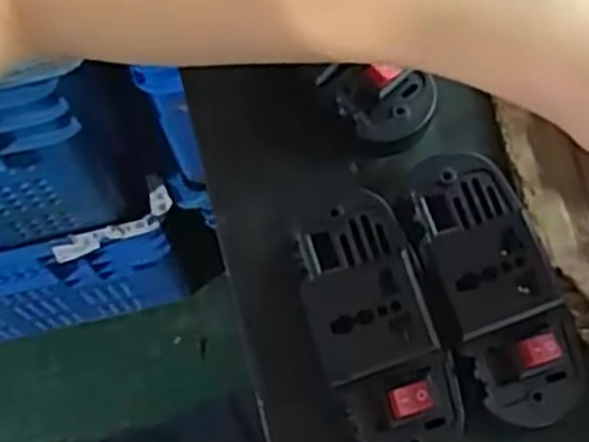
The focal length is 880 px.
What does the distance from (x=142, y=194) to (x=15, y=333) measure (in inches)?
12.88

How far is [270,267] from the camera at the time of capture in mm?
356

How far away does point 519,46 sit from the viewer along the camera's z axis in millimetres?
276

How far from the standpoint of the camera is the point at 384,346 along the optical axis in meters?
0.322

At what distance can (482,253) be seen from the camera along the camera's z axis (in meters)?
0.335

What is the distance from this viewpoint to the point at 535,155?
1.251 ft

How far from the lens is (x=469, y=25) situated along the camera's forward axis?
278 mm

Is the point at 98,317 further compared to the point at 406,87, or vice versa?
the point at 98,317

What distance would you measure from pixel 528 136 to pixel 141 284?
70.9 centimetres

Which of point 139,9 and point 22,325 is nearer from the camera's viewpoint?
point 139,9

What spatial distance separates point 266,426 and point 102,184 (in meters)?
0.548

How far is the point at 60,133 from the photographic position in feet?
2.135

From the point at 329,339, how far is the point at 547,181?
0.124 m

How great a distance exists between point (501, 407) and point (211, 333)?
799mm

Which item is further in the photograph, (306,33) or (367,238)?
(367,238)

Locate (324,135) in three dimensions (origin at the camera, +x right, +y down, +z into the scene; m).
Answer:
(0.013, -0.037, 0.384)

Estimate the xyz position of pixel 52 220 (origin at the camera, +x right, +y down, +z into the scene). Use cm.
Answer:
(-22.2, 0.0, 83.1)

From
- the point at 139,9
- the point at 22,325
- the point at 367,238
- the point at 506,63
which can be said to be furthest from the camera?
the point at 22,325

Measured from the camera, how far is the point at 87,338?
1.116 metres

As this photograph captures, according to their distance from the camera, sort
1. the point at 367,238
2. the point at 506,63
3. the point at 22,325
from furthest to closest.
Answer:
the point at 22,325 > the point at 367,238 > the point at 506,63

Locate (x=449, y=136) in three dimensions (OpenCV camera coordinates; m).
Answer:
(0.069, -0.037, 0.387)

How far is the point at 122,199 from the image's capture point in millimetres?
861

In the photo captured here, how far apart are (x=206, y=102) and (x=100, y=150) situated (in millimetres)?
489
